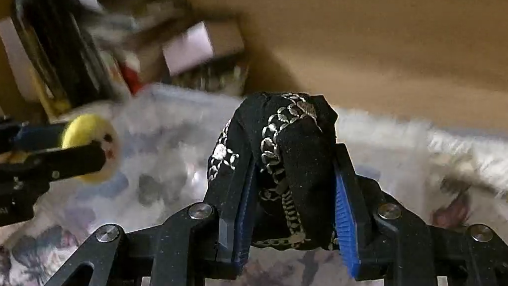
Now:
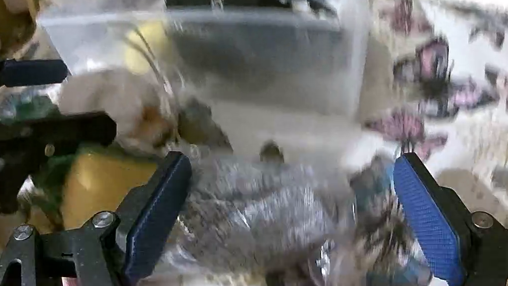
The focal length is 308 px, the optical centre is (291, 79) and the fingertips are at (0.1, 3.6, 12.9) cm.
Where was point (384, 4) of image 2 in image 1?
[440, 202]
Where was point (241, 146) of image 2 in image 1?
out of view
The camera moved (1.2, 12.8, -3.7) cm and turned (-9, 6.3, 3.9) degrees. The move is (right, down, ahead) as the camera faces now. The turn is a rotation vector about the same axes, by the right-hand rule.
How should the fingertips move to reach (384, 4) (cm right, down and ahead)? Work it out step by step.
Match in image 1: (440, 202)
Lens distortion: too large to triangulate
Depth ≈ 28.5 cm
Right of the camera ≈ 9.1 cm
Down from the camera ≈ -7.3 cm
Offset = (right, down, depth) - fingertips = (9.1, -7.3, 28.5) - (0.1, 3.6, 12.9) = (9.0, -10.9, 15.6) cm
If I closed now, would that point be between the fingertips? no
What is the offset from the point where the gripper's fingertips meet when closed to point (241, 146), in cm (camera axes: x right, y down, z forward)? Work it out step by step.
Match in image 1: out of view, so can't triangulate
Depth ≈ 18.2 cm
Right of the camera ≈ -3.1 cm
Down from the camera ≈ 4.1 cm
Offset = (right, down, depth) - fingertips = (-3.1, 4.1, 18.2) - (0.1, 3.6, 12.9) = (-3.2, 0.5, 5.3) cm
If I closed now, would that point be between the fingertips? no
